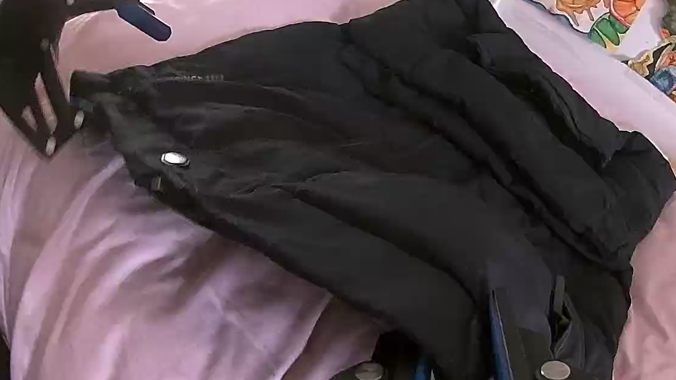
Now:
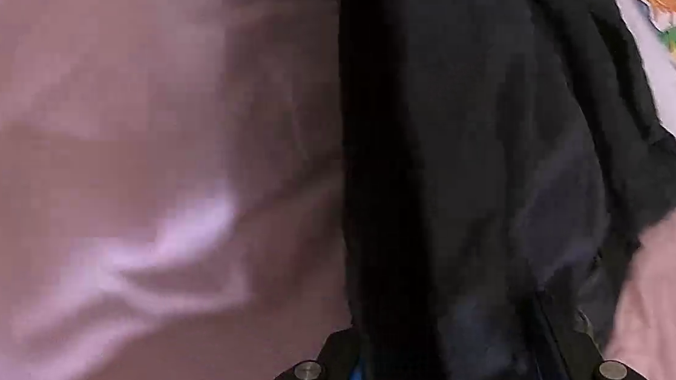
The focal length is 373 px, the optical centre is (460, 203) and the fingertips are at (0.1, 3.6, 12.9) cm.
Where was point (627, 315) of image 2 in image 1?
[640, 339]
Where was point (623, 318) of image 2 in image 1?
[634, 346]
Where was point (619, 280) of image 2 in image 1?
[614, 315]
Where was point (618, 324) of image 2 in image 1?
[629, 355]
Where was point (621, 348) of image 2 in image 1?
[640, 374]
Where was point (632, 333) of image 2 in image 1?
[650, 353]
